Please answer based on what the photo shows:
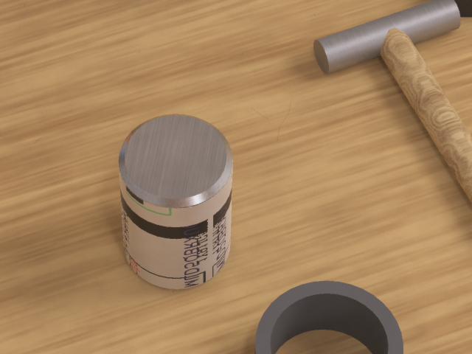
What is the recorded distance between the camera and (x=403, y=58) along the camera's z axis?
4.285ft

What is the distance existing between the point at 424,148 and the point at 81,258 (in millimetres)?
262

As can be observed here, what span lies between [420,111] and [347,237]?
0.371ft

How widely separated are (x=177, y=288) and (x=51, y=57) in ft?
0.74

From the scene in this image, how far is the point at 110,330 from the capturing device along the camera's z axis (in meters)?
1.20

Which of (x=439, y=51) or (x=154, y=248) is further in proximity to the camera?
(x=439, y=51)

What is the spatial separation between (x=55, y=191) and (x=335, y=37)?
9.29 inches

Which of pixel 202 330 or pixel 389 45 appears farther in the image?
pixel 389 45

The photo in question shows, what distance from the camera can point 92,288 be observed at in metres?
1.22

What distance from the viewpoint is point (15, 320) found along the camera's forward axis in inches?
47.40

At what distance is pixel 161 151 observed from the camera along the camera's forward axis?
1151 millimetres

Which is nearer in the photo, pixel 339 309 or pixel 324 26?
pixel 339 309

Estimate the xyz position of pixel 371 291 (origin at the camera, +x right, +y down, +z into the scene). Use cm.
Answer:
(9.3, 7.9, 122.2)

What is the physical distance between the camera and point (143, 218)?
1.15 metres

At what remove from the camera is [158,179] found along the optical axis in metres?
1.14

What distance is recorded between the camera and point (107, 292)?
121.8cm

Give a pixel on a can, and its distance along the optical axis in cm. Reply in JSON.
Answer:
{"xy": [176, 200], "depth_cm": 113.0}

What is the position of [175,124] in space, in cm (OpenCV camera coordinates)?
(-4.0, -3.4, 116.3)
